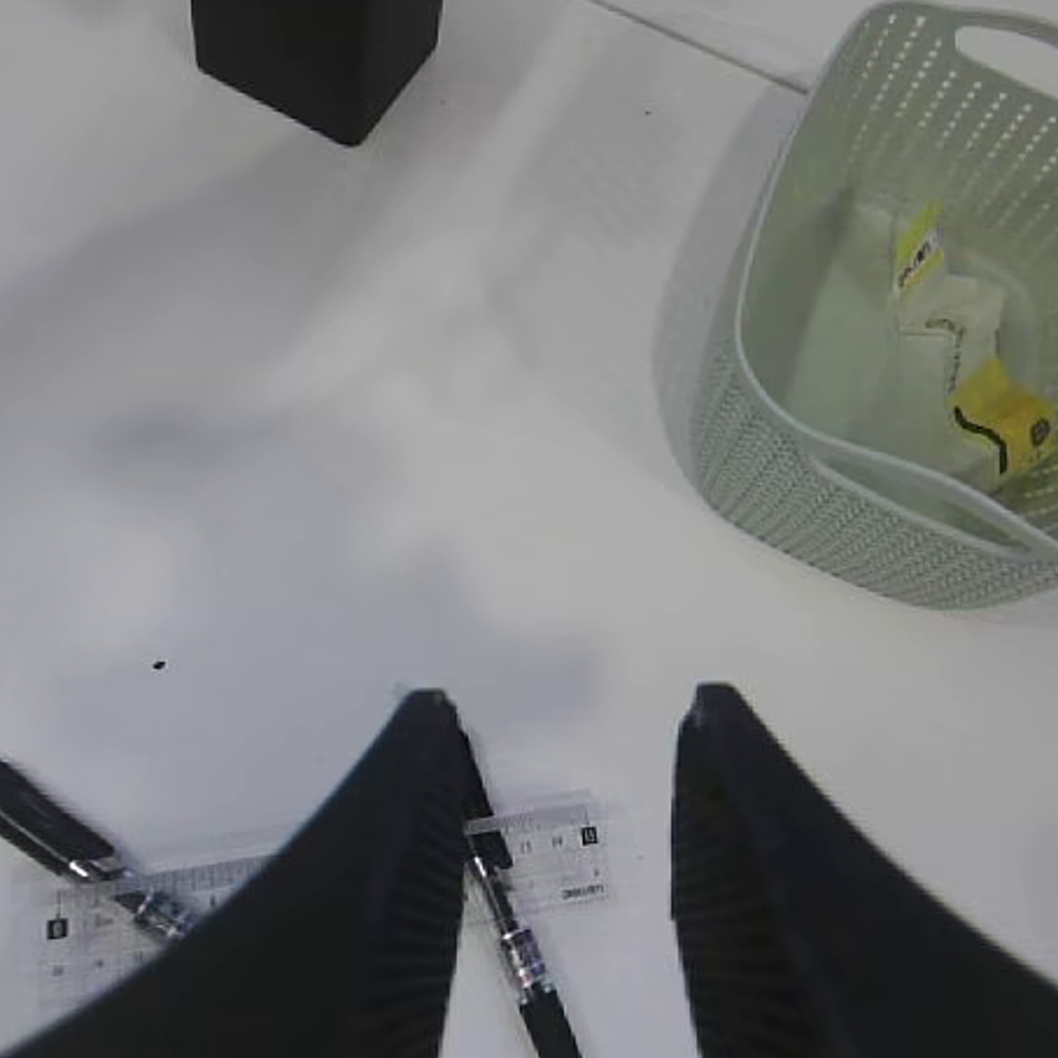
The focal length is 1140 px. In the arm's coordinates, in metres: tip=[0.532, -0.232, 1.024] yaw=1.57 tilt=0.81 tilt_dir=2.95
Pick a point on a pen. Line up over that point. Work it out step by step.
Pen: at (527, 958)
Spot straight below the gripper: (395, 854)
Gap right in the picture ≈ 0.038 m
Gap up in the picture ≈ -0.029 m
Picture right, in the arm's axes = (cos(yaw), sin(yaw)) = (cos(1.57), sin(1.57)) = (0.001, 1.000)
Picture up, in the arm's axes = (-sin(yaw), cos(yaw)) = (-1.000, 0.001)
Move = gap right * picture right + gap up * picture up = 0.038 * (0.001, 1.000) + (-0.029) * (-1.000, 0.001) = (0.029, 0.038) m
New position = tip + move = (0.532, -0.232) + (0.029, 0.038) = (0.561, -0.194) m
Length of the move = sqrt(0.029^2 + 0.038^2) = 0.048 m
Lined up before the move (within 0.02 m)? 0.048 >= 0.02, so no
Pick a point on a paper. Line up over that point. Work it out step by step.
Paper: at (968, 376)
Spot straight below the gripper: (395, 854)
Gap right in the picture ≈ 0.220 m
Gap up in the picture ≈ 0.180 m
Picture right, in the arm's axes = (cos(yaw), sin(yaw)) = (cos(1.57), sin(1.57)) = (0.001, 1.000)
Picture up, in the arm's axes = (-sin(yaw), cos(yaw)) = (-1.000, 0.001)
Move = gap right * picture right + gap up * picture up = 0.220 * (0.001, 1.000) + 0.180 * (-1.000, 0.001) = (-0.180, 0.220) m
New position = tip + move = (0.532, -0.232) + (-0.180, 0.220) = (0.352, -0.012) m
Length of the move = sqrt((-0.180)^2 + 0.220^2) = 0.284 m
Lined up before the move (within 0.02 m)? 0.284 >= 0.02, so no
